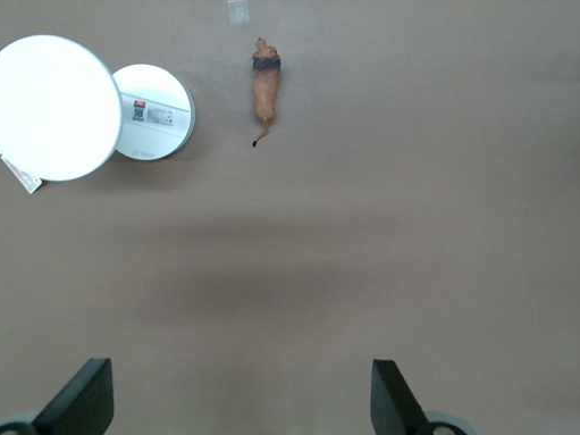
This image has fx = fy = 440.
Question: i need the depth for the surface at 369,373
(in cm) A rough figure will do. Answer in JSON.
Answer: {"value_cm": 68}

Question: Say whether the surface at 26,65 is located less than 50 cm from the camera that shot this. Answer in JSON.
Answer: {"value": true}

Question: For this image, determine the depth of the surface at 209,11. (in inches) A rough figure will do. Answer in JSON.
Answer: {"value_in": 21}

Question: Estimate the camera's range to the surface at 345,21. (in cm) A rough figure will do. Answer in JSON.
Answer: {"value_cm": 55}

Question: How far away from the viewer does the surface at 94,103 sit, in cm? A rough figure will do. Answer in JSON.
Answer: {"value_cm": 35}

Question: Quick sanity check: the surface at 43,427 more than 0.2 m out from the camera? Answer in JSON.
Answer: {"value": false}

